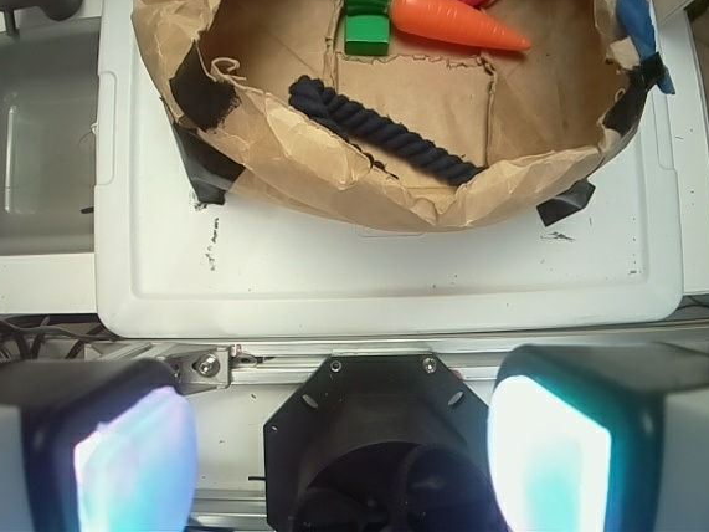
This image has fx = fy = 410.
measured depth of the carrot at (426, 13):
25 cm.
